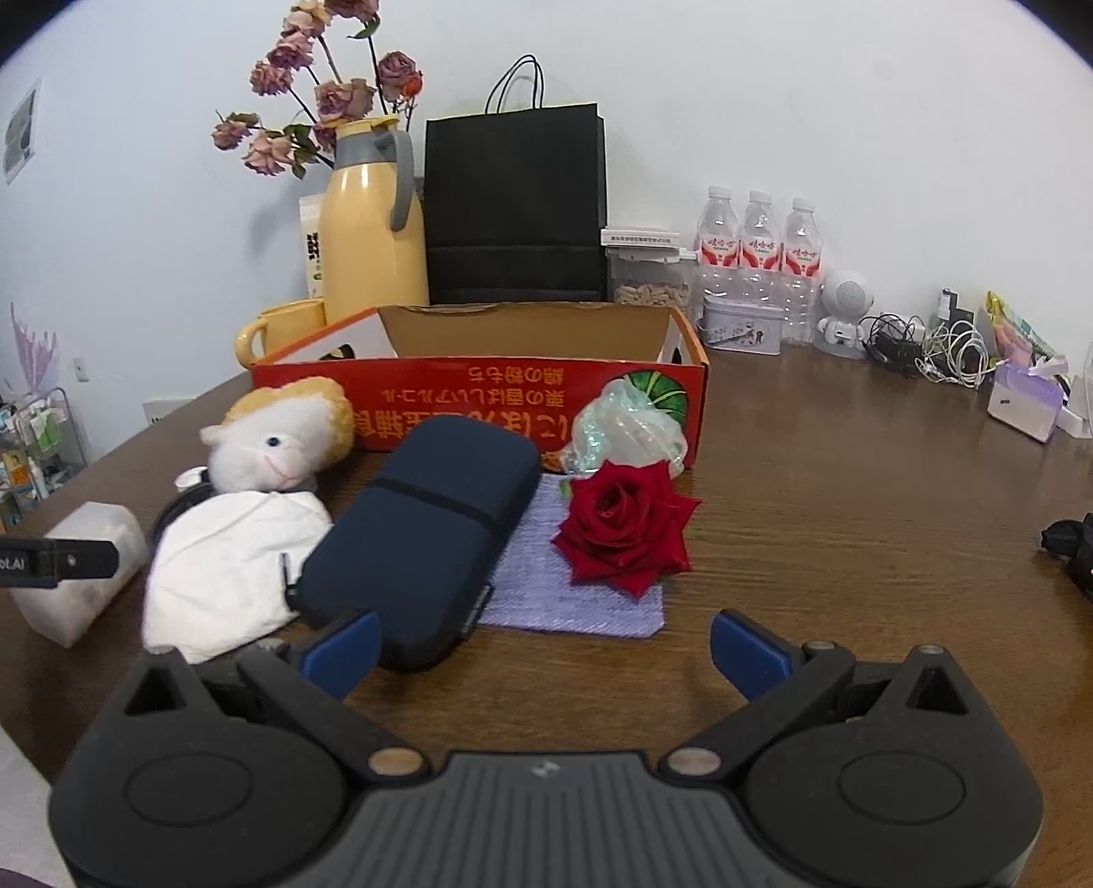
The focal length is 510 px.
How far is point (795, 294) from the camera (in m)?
0.63
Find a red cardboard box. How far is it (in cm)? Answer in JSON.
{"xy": [521, 368], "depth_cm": 30.2}
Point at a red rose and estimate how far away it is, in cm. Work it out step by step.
Position in the image: (620, 535)
Opposite edges: (616, 586), (634, 466)
Size in the image = √((634 - 616)² + (586 - 466)²) = 121 px
Actual size ≈ 5.0 cm
Distance = focal length · actual size / size in the image = 510 · 5.0 / 121 = 21.1 cm
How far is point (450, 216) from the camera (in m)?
0.63
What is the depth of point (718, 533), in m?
0.26
